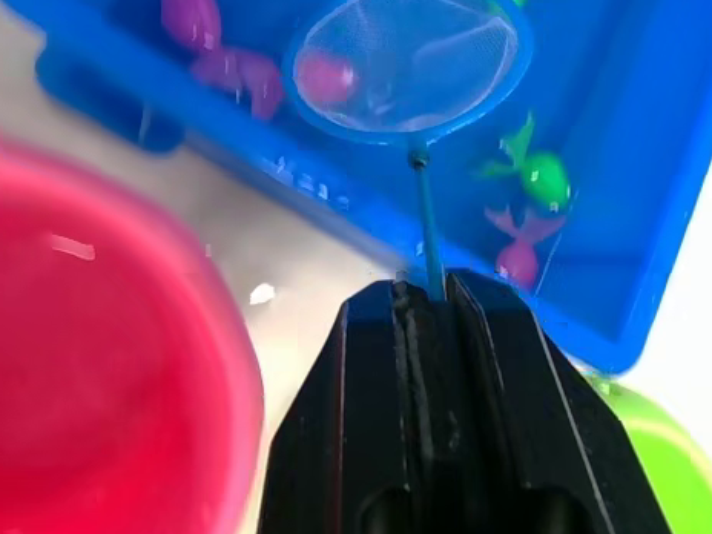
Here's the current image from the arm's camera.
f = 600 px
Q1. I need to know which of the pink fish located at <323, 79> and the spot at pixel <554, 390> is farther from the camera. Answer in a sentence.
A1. That's the pink fish located at <323, 79>.

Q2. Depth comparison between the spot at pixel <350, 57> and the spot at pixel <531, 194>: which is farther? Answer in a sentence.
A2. The spot at pixel <531, 194>, it's more distant.

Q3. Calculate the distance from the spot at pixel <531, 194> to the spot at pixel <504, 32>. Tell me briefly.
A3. Roughly 8.0 cm.

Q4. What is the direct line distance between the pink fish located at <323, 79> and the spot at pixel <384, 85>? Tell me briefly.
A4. approx 1.8 cm

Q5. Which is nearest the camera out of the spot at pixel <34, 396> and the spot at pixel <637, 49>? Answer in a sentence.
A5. The spot at pixel <34, 396> sits closer.

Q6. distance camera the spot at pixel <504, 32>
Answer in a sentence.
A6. It's 17.2 cm away.

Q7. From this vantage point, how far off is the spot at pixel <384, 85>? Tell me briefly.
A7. 17.2 cm, roughly.

